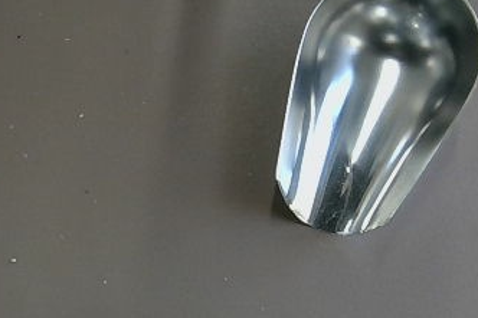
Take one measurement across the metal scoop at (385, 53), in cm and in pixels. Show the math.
Physical size ~ 9.7 cm
Opposite edges: (312, 10), (465, 100)
Size in pixels = sqrt((465 - 312)**2 + (100 - 10)**2) = 178 px
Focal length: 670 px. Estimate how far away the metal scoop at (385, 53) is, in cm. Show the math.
Depth = focal length * physical size / size in pixels = 670 * 9.7 / 178 = 36.5 cm
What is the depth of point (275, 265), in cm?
38.0
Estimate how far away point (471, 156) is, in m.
0.388
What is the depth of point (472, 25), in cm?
36.4
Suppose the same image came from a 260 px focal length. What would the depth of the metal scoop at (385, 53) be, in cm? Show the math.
Depth = focal length * physical size / size in pixels = 260 * 9.7 / 178 = 14.2 cm
